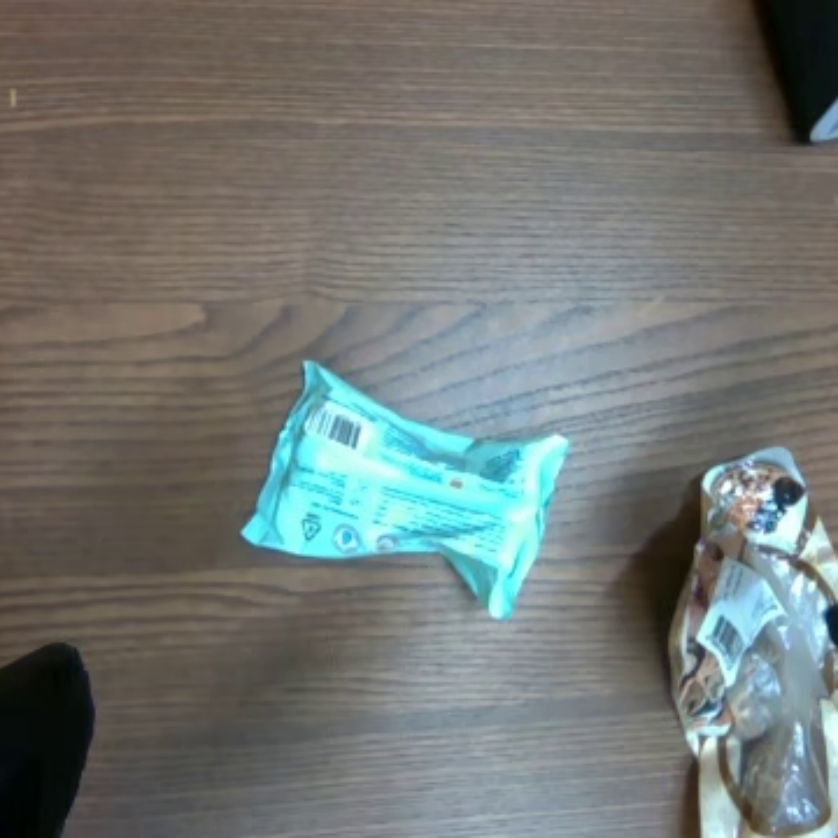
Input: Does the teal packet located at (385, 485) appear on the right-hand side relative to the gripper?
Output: no
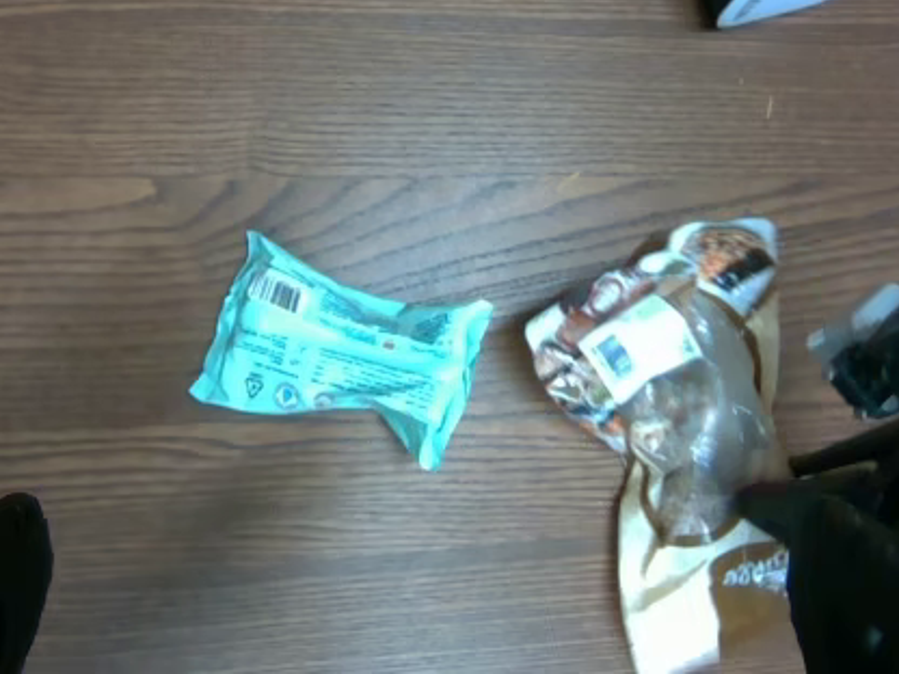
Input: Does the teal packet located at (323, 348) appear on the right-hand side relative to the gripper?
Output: no
